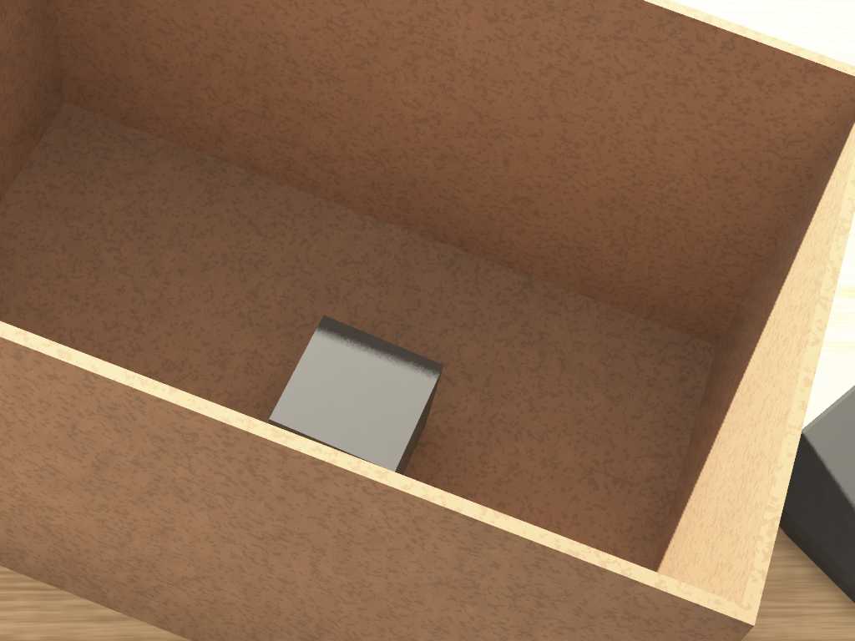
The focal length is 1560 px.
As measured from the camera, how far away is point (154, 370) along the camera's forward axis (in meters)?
0.598

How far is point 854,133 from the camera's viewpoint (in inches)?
19.61

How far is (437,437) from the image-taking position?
23.62 inches

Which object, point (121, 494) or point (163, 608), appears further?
point (163, 608)

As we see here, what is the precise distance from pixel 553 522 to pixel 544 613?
0.518ft

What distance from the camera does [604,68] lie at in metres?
0.535

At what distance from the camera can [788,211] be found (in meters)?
0.562

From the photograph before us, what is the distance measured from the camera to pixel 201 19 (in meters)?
0.586

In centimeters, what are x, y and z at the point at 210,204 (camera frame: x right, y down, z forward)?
(-8.9, -4.8, 64.1)

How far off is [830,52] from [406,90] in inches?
10.29

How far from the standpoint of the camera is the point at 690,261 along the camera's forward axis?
0.603m

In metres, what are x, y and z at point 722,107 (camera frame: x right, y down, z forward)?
(0.101, -0.073, 0.531)

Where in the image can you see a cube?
(359, 396)

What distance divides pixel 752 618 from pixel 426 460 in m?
0.216

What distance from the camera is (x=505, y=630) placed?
1.474 feet

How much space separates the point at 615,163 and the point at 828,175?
8.5 cm

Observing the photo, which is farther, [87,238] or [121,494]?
[87,238]

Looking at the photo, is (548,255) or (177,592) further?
(548,255)
